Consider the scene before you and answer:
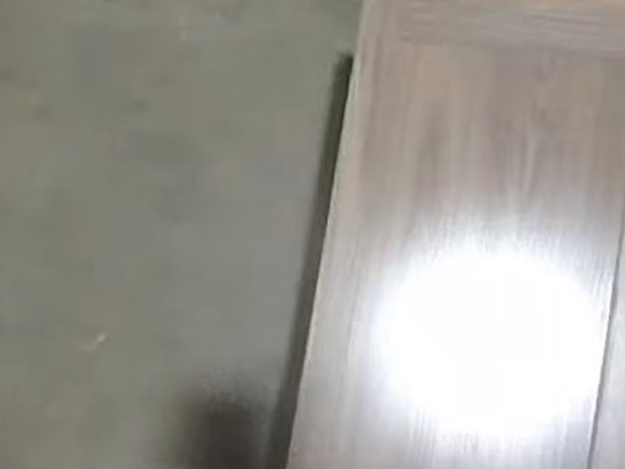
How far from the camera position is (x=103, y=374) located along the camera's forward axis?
148.6 centimetres

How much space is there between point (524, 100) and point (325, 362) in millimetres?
403

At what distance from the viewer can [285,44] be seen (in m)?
1.509

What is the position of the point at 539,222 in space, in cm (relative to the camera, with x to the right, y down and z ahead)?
(27.0, -1.2, 100.7)

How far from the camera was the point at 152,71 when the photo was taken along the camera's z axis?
1530 millimetres

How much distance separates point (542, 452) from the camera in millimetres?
939

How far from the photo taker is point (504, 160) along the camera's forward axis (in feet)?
3.369

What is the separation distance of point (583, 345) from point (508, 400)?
4.21 inches

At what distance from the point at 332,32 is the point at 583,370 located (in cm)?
79.5

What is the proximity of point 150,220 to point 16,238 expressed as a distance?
0.267 meters

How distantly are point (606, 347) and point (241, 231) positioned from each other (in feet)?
2.407

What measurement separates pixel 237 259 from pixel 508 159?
2.052 feet

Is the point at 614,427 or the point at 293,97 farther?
the point at 293,97

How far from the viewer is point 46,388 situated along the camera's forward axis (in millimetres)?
1474

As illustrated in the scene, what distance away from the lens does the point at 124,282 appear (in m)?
1.526

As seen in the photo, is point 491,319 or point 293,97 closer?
point 491,319

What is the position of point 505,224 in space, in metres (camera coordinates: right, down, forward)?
(0.233, -0.010, 1.014)

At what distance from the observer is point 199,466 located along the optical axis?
1439 mm

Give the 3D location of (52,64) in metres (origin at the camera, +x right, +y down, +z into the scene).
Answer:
(-0.502, -0.326, 1.538)

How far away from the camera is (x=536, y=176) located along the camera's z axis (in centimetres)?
101.7
